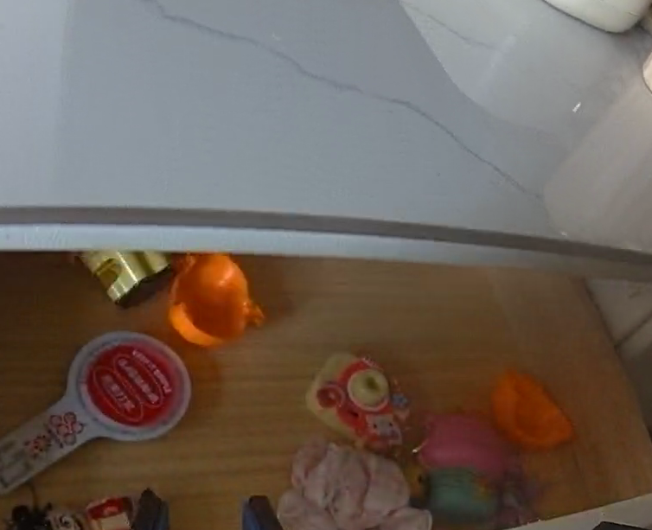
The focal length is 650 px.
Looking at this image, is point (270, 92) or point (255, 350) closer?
point (270, 92)

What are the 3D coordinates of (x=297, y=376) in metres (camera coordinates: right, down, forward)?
(-0.015, 0.061, 0.350)

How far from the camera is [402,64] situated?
0.914 ft

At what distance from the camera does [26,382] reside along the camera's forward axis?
287 millimetres

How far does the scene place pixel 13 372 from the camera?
287mm

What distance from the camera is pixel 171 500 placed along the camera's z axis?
284 millimetres

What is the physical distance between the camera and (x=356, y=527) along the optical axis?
308 millimetres

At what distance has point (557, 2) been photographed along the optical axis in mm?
435

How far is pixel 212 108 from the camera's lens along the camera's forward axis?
208 mm

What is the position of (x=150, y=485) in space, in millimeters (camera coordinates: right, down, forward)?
(-81, 103, 283)

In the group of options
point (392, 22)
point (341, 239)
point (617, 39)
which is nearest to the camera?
point (341, 239)

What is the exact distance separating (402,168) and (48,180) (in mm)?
120

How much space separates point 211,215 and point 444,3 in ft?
0.793

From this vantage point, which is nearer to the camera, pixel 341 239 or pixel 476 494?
pixel 341 239

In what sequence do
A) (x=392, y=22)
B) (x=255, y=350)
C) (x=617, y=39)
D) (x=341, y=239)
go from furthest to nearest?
(x=617, y=39)
(x=255, y=350)
(x=392, y=22)
(x=341, y=239)

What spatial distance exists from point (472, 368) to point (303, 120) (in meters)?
0.235

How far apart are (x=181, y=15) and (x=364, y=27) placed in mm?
89

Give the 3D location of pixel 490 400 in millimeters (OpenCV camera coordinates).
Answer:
(105, 81, 391)

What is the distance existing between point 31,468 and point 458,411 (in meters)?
0.242

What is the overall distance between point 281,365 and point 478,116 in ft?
0.555

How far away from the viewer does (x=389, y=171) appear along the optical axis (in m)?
0.222

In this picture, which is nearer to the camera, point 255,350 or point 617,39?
point 255,350

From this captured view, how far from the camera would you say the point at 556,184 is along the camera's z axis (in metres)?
0.267
